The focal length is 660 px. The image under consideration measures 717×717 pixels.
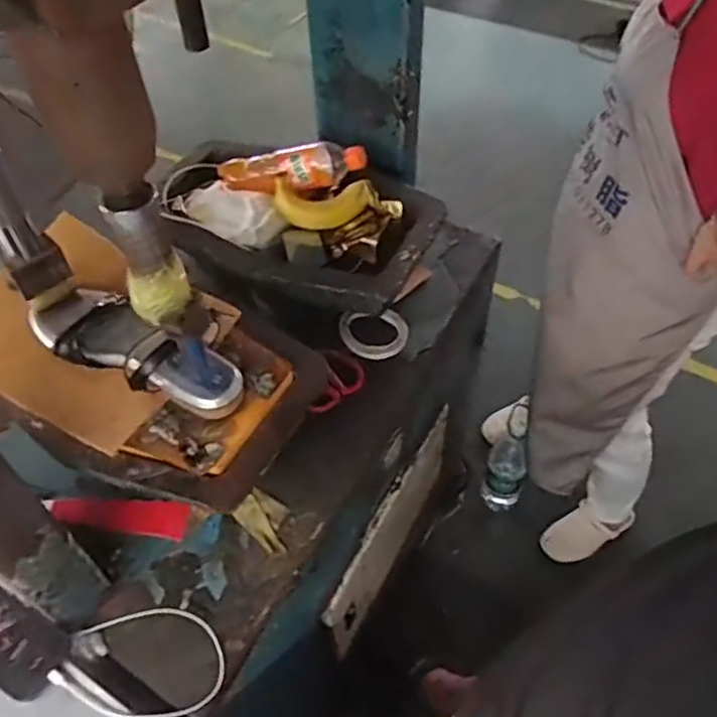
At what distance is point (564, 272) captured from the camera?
1.055 metres

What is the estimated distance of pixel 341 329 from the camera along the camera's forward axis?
99.9cm

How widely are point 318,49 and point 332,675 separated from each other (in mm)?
1200

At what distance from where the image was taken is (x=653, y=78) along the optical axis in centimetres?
76.6

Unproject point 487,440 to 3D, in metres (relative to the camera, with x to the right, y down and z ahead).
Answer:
(0.357, 0.227, 1.809)

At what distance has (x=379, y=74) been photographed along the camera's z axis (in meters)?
0.955

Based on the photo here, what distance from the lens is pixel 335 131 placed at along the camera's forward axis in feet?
3.484

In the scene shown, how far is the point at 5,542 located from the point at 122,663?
220mm

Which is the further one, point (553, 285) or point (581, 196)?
point (553, 285)

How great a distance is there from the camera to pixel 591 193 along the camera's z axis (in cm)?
95.1

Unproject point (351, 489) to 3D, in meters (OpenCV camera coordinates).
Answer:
(-0.009, 0.185, 0.925)

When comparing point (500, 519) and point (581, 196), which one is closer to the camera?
point (581, 196)

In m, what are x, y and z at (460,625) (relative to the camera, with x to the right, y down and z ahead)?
(0.242, 0.632, 1.549)

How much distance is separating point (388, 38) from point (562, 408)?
69.9 centimetres

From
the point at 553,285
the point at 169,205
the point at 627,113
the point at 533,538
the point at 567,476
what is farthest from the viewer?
the point at 533,538

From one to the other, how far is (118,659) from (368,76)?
2.736ft

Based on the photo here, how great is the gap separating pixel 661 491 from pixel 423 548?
59.8 centimetres

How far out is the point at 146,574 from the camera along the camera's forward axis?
785 mm

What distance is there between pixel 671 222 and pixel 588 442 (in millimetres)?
512

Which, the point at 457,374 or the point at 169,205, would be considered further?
the point at 457,374

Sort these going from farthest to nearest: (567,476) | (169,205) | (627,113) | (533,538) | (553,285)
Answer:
(533,538)
(567,476)
(553,285)
(169,205)
(627,113)

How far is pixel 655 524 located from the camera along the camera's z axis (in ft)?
5.041

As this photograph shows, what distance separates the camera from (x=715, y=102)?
2.457 feet
